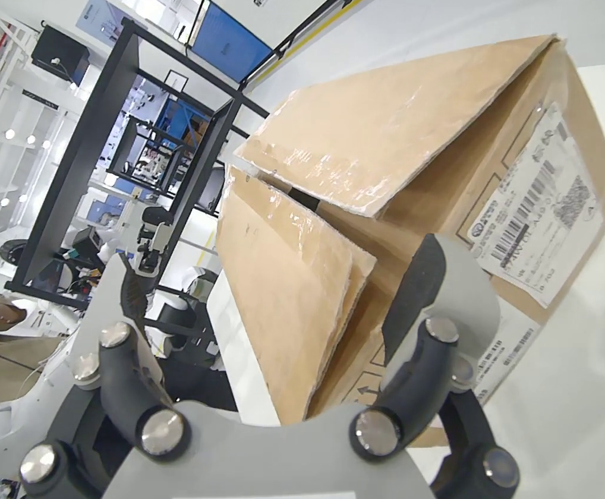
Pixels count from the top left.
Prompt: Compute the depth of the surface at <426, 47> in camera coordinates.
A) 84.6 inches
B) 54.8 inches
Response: B

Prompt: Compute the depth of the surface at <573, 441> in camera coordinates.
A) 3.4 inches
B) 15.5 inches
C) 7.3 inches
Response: C

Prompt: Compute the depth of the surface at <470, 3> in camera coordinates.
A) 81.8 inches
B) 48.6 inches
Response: B

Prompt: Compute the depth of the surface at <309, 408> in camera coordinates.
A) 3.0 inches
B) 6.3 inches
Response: B

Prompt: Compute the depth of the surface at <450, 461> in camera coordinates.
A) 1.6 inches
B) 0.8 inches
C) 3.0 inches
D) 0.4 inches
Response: C

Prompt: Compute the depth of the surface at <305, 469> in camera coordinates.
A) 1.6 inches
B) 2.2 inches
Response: B

